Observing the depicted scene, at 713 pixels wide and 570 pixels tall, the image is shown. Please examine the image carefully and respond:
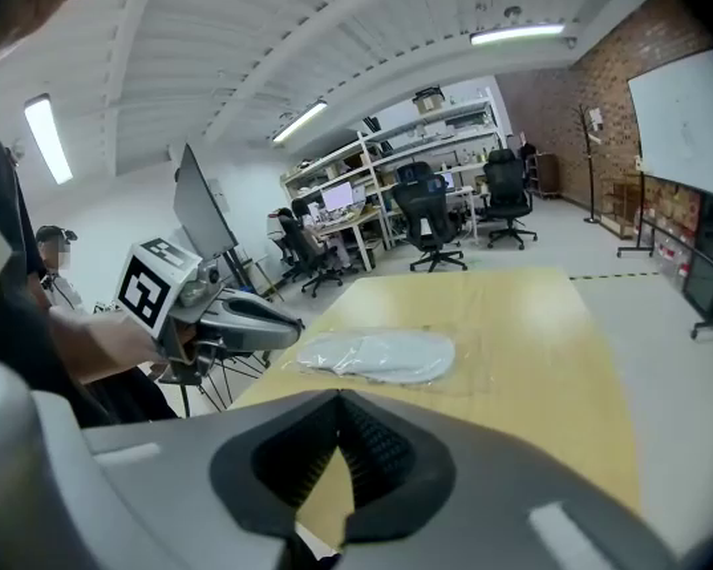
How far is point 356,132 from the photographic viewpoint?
3.79 m

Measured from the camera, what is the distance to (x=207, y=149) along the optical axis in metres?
2.35

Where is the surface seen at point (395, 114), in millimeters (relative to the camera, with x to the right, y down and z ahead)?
(1082, -4500, 4388)

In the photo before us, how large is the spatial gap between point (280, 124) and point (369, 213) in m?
2.59

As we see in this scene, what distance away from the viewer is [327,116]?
3.13 m

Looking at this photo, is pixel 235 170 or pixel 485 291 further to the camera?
pixel 235 170

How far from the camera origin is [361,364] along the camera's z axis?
1.012 ft

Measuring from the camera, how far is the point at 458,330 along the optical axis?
347mm

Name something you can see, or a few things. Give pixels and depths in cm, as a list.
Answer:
- bag (377, 354): 30.9 cm

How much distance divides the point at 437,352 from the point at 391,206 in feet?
10.75

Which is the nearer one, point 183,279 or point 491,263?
point 183,279

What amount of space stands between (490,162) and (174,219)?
14.164 feet

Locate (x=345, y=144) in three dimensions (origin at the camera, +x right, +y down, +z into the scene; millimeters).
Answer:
(-213, -3380, 4251)

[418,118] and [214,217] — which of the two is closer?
[214,217]

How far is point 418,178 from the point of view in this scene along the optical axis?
1600mm

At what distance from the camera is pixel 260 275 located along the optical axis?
2999 mm

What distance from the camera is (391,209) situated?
3.25 m

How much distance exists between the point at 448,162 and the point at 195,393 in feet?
17.86
